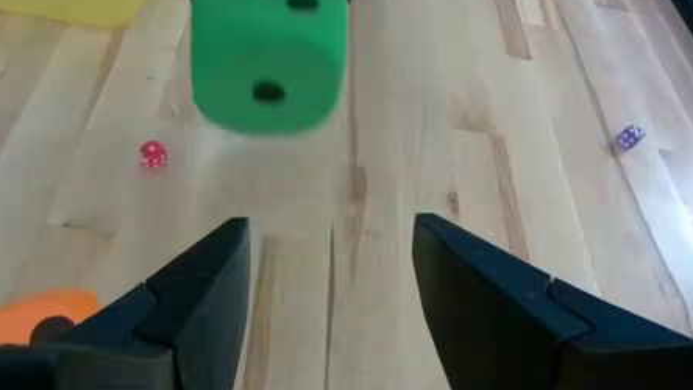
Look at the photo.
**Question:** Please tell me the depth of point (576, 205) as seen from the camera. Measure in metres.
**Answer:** Around 0.382 m.

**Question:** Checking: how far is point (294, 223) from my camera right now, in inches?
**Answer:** Around 12.8 in.

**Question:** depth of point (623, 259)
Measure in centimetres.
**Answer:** Around 36.4 cm.

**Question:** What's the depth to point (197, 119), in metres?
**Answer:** Around 0.354 m.

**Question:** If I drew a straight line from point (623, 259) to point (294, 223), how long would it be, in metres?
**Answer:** Around 0.224 m.

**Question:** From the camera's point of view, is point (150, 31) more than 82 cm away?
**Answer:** Nope.

